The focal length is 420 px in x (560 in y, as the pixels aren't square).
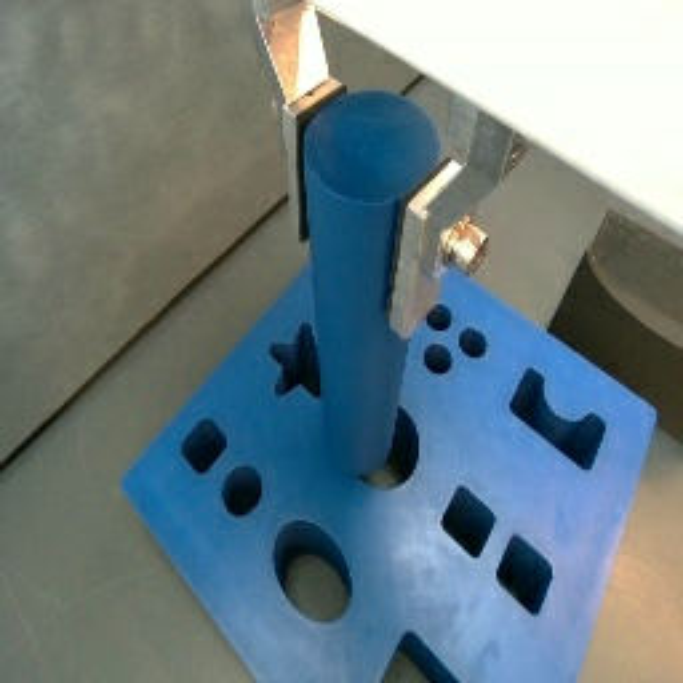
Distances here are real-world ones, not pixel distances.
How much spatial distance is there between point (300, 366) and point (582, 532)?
0.613 ft

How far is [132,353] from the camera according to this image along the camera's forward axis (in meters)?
0.339

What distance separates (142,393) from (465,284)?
25.0 centimetres

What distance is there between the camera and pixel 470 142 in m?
0.105

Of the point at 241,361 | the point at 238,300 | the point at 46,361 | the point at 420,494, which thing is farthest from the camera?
the point at 238,300

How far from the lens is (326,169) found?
0.387 ft

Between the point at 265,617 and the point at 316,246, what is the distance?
14.6 centimetres

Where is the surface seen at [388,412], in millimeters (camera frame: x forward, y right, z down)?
(191, 25, 23)

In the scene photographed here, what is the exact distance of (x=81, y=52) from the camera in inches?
12.34

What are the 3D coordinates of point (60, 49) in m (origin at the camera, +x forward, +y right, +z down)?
(0.306, -0.202, -0.164)

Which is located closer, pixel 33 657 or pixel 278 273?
pixel 33 657

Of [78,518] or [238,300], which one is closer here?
[78,518]

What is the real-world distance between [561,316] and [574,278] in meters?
0.028

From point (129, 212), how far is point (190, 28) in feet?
0.443

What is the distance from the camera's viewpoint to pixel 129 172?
33.5 centimetres

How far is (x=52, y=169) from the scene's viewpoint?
0.999 ft

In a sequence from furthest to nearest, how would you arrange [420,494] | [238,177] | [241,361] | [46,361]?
[238,177]
[46,361]
[241,361]
[420,494]

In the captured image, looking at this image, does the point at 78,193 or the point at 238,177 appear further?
the point at 238,177

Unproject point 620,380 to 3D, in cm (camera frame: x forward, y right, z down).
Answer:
(30.3, 21.0, 2.0)

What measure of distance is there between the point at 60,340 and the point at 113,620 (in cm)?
15.8

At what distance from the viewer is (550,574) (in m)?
0.212

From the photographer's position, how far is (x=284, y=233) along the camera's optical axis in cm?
40.0

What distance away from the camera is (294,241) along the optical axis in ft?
1.295
